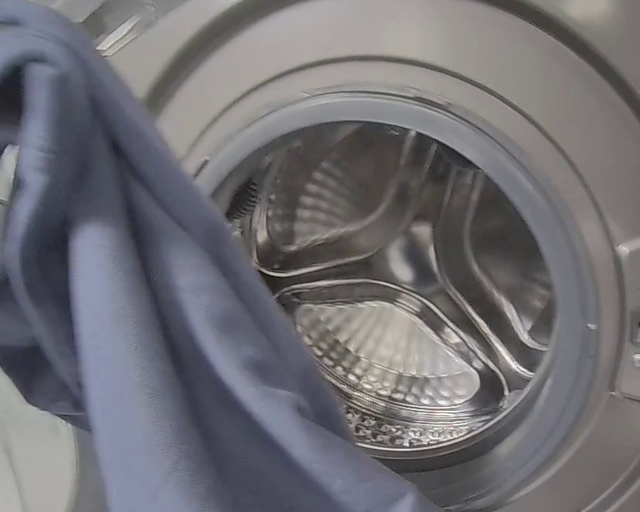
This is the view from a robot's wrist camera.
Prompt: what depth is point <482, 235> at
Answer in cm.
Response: Approximately 50 cm

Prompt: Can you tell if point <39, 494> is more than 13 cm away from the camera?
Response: Yes

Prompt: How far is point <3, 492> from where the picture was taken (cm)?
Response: Approximately 24 cm

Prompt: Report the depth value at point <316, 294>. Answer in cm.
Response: Approximately 62 cm

